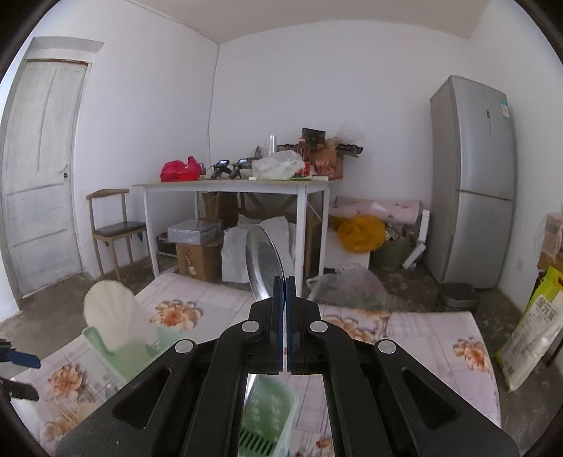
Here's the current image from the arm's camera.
Q: Depth to point [205, 72], please. [centimeters] A rough figure will do.
A: about 196 cm
Q: the depth at point [318, 63], in centimeters? A rough figure will do.
A: about 171 cm
Q: which one closer to camera, point [218, 65] or point [384, 322]?
A: point [384, 322]
Q: Which of these is closer to the viewer: point [436, 276] or point [454, 204]?
A: point [454, 204]
Q: how far is it point [205, 72] to point [384, 322]
[centimeters] A rough figure will do.
A: about 293 cm
Q: Tell me the distance from the camera to point [443, 238]. [centimeters] A rough figure will do.
A: about 140 cm
Q: How far is it from point [454, 204] over to point [436, 276], in centimeters? A rough figure will do.
A: about 62 cm
